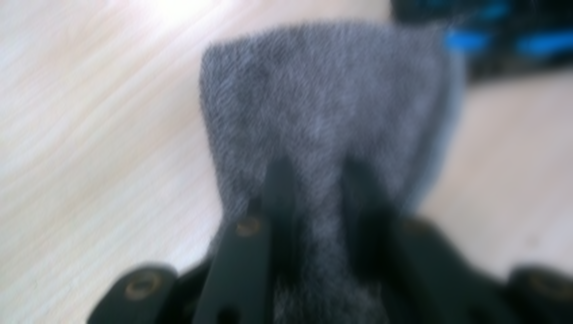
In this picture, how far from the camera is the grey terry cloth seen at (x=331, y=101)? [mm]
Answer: 95 mm
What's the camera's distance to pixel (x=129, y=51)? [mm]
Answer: 179 mm
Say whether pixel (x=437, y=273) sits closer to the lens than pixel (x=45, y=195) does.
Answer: Yes
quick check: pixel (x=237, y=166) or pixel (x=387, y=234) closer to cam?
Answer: Pixel (x=387, y=234)
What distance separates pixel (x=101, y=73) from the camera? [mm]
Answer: 176 mm
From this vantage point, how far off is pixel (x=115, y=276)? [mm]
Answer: 144 mm
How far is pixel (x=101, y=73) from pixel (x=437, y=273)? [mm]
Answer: 199 mm
